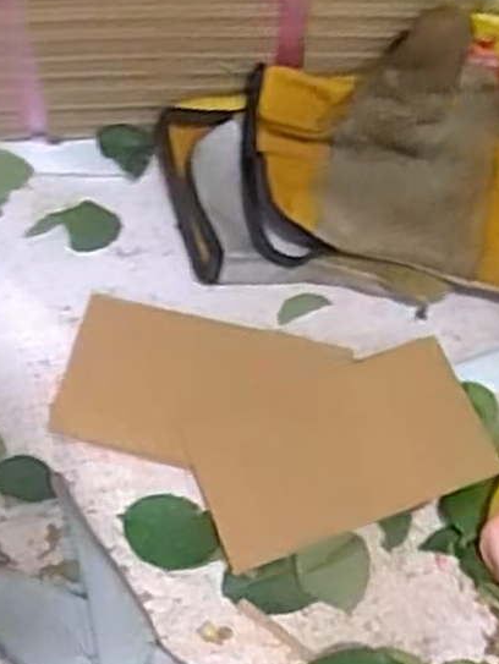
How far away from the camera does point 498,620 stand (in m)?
0.446

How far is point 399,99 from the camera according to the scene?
480mm

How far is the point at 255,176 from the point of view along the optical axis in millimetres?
505

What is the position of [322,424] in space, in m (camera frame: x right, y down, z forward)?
(0.036, 0.046, 0.482)

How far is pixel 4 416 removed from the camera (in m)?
0.490

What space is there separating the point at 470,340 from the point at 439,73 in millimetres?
139

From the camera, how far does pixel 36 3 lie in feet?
1.558

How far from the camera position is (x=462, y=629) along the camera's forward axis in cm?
44.6

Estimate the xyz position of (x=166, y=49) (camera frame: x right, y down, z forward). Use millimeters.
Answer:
(-42, -142, 504)

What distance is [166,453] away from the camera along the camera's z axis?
1.575ft

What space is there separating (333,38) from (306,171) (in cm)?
6.7

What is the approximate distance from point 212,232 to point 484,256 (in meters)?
0.144

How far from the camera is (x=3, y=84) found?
0.521 metres

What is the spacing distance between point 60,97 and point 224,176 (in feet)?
0.324

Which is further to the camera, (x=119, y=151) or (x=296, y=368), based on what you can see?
(x=119, y=151)

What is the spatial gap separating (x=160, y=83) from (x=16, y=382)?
17.3 centimetres

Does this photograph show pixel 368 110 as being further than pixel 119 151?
No

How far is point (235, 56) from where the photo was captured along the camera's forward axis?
508mm

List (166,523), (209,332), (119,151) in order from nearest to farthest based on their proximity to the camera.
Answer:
1. (166,523)
2. (209,332)
3. (119,151)

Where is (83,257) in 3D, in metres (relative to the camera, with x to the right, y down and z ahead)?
(-0.089, -0.040, 0.533)

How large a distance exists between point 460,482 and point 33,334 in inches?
9.09

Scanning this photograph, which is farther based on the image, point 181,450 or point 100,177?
point 100,177

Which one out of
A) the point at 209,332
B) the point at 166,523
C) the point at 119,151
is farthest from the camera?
the point at 119,151
